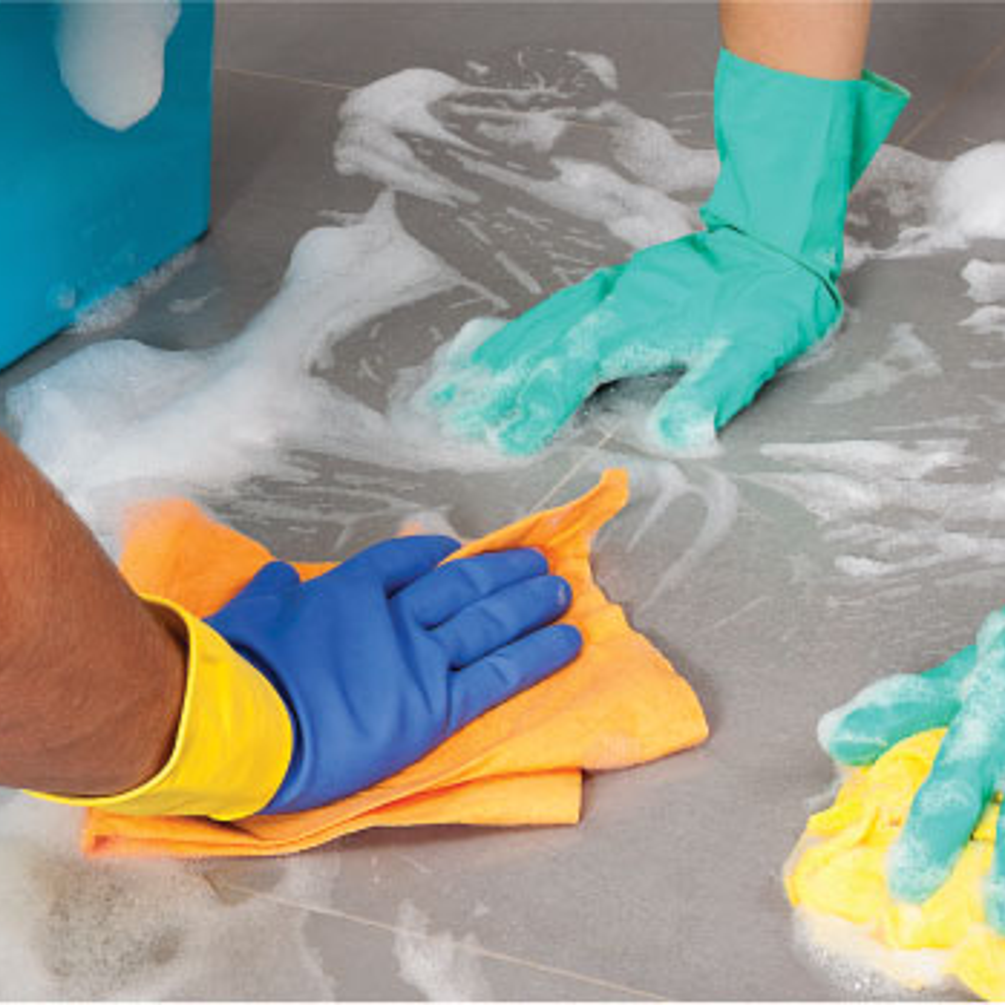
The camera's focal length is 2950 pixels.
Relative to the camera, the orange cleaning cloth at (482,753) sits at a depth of 126.3 centimetres.
